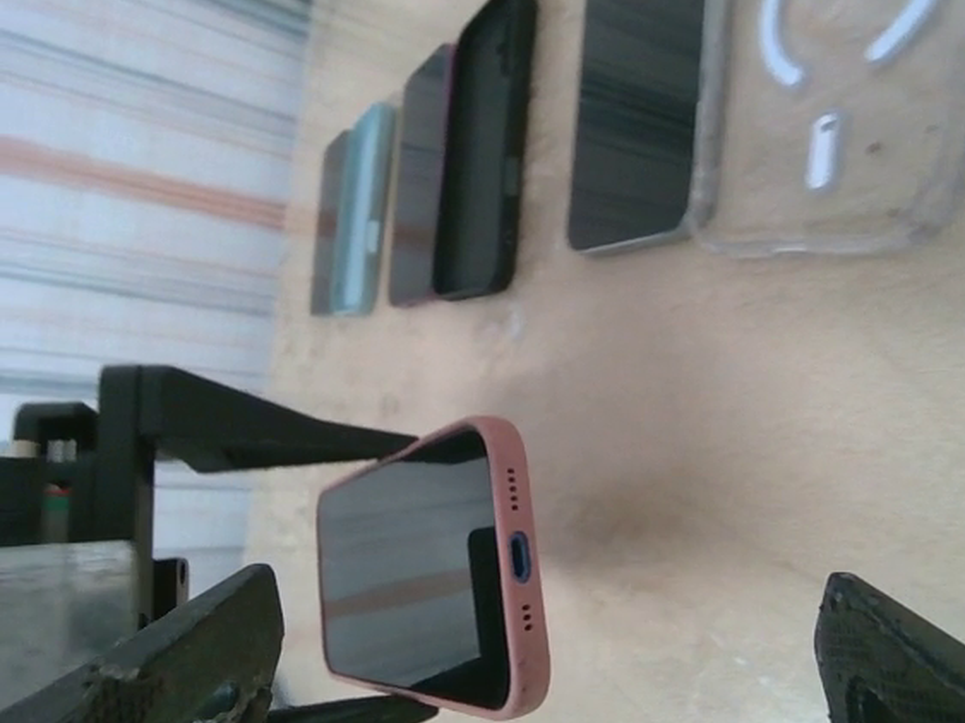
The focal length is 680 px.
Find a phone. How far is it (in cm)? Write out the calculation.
Pixel: (432, 610)
Endpoints: (413, 445), (442, 706)
Size in the image = sqrt((442 - 413)^2 + (706 - 445)^2) = 263 px
Physical size: about 7.1 cm
Distance = focal length * physical size / size in the image = 680 * 7.1 / 263 = 18.4 cm
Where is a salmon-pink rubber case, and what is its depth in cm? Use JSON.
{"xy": [523, 607], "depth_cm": 15.5}
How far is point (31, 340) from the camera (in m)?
0.690
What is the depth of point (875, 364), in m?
0.161
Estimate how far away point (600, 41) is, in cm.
25.8
